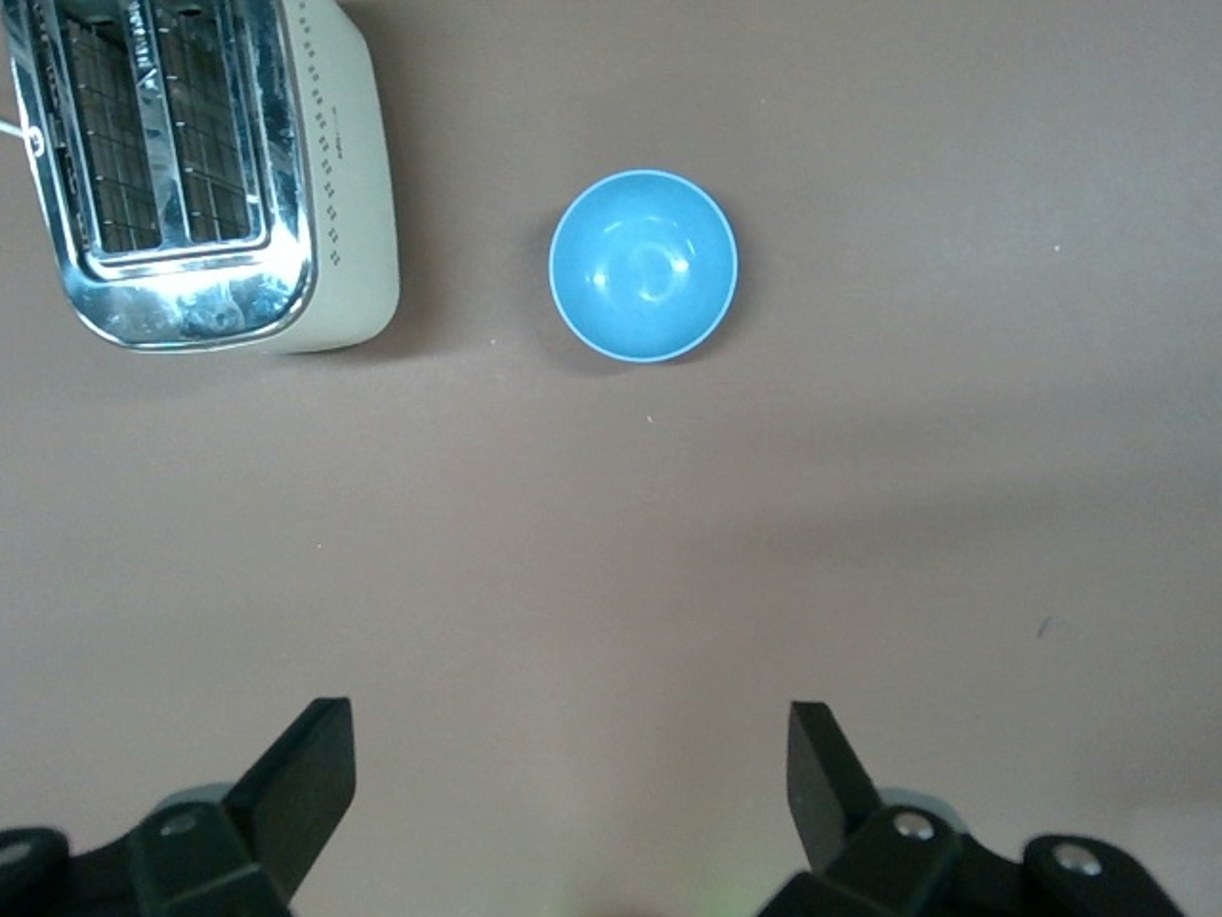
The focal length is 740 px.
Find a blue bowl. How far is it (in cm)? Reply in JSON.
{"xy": [642, 266], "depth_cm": 56.7}
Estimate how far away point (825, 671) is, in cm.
61.7
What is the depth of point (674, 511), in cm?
60.3
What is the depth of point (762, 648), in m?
0.616
